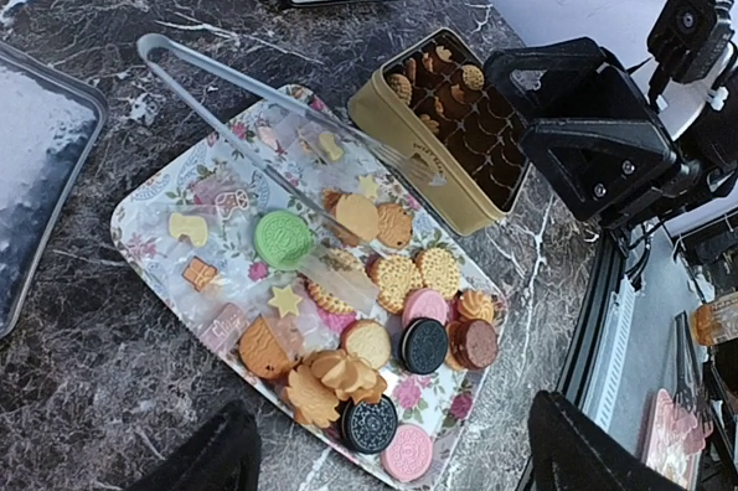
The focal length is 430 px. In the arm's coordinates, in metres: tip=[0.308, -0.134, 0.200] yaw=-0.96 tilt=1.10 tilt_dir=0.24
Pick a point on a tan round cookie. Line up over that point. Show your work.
Tan round cookie: pixel (437, 264)
Where the gripper would land: (217, 417)
Offset right in the picture ≈ 0.168 m
Offset up in the picture ≈ 0.139 m
Picture right, in the arm's axes = (cos(yaw), sin(yaw)) = (cos(-0.96), sin(-0.96)) = (0.574, -0.819)
Picture up, in the arm's axes = (-sin(yaw), cos(yaw)) = (0.819, 0.574)
Move = offset right · picture right + offset up · picture up = 0.168 · (0.574, -0.819) + 0.139 · (0.819, 0.574) = (0.210, -0.058) m
New position = tip + move = (0.308, -0.134) + (0.210, -0.058) = (0.518, -0.192) m
Distance to move = √(0.210² + (-0.058)²) = 0.218 m
Lined up before the move (within 0.02 m)? 0.218 ≥ 0.02, so no
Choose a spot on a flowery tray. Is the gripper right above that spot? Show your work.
Flowery tray: pixel (437, 401)
Where the gripper would land: (217, 417)
Offset right in the picture ≈ 0.173 m
Offset up in the picture ≈ 0.023 m
Picture right, in the arm's axes = (cos(yaw), sin(yaw)) = (cos(-0.96), sin(-0.96)) = (0.574, -0.819)
Picture up, in the arm's axes = (-sin(yaw), cos(yaw)) = (0.819, 0.574)
Move = offset right · picture right + offset up · picture up = 0.173 · (0.574, -0.819) + 0.023 · (0.819, 0.574) = (0.118, -0.128) m
New position = tip + move = (0.308, -0.134) + (0.118, -0.128) = (0.426, -0.262) m
Distance to move = √(0.118² + (-0.128)²) = 0.174 m
Lined up (within 0.02 m)? 0.174 ≥ 0.02, so no
